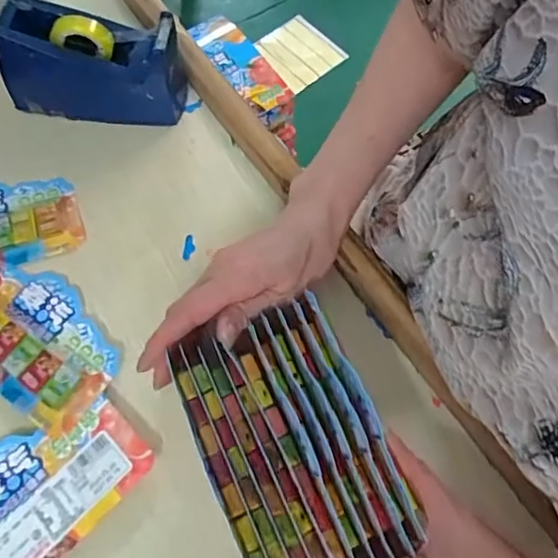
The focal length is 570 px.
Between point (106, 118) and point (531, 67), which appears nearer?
point (531, 67)

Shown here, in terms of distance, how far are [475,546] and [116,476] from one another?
205 millimetres

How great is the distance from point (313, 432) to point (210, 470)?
0.062 meters

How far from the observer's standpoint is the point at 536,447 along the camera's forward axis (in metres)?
0.280

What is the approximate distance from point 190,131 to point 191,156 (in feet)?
0.075

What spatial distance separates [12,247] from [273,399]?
22.4 centimetres

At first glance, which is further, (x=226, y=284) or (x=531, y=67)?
(x=226, y=284)

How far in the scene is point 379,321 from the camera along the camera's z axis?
40.7 centimetres

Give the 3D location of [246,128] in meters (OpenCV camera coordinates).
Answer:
(-0.027, -0.124, 0.449)

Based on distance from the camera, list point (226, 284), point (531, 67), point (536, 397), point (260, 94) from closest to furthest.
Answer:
point (531, 67) < point (536, 397) < point (226, 284) < point (260, 94)

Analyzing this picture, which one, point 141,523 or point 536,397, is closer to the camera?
point 536,397

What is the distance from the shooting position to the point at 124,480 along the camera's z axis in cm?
36.2

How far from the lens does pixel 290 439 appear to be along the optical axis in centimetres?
34.3

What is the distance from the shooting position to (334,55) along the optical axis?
4.078 ft

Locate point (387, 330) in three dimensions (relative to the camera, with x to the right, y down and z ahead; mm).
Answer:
(74, 34, 407)

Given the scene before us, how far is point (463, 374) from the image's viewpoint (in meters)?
0.317

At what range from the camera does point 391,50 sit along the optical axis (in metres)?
0.386

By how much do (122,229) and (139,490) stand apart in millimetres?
179

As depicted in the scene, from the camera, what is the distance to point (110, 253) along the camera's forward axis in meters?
0.420

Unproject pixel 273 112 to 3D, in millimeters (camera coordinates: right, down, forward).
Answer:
(-8, -248, 814)

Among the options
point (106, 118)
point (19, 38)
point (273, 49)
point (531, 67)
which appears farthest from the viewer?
point (273, 49)

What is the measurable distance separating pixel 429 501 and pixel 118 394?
0.651 feet

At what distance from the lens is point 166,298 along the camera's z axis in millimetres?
412
